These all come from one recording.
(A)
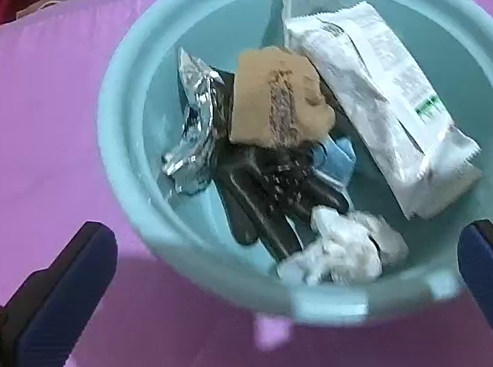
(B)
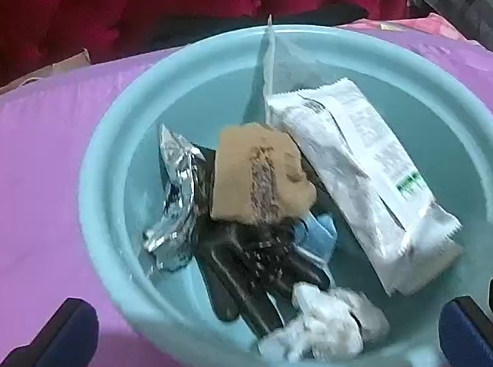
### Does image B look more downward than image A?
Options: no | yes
no

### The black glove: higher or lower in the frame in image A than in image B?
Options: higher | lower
higher

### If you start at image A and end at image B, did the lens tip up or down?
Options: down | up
up

